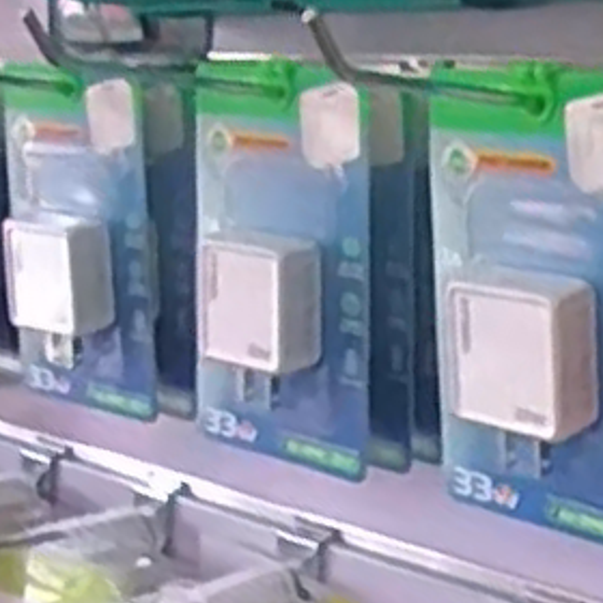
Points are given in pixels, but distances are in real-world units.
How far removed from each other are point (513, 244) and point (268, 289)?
9.3 centimetres

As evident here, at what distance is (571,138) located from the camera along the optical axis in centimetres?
40.4

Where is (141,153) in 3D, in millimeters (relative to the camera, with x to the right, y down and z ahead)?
(-66, -60, 545)

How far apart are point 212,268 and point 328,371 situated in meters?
0.057

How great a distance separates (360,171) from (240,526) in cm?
24.0

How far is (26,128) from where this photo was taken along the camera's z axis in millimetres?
578

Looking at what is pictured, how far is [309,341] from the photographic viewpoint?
49.0 cm

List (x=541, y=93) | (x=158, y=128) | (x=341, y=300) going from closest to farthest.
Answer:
1. (x=541, y=93)
2. (x=341, y=300)
3. (x=158, y=128)

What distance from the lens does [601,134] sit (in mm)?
395

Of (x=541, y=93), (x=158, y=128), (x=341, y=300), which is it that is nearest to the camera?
(x=541, y=93)

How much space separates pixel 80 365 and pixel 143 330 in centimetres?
3.8

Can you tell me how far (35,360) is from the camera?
611 mm

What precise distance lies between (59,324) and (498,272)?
0.235 metres

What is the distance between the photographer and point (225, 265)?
48.6 cm

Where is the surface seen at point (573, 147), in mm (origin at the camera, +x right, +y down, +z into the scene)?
(83, -47, 404)

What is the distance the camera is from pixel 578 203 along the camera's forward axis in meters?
0.407

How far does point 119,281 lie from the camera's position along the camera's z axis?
557 millimetres

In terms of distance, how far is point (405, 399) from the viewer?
1.676 ft

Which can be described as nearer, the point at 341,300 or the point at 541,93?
the point at 541,93

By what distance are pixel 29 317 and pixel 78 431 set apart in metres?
0.239

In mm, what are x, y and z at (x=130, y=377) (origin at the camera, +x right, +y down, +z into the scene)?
(-72, 32, 570)
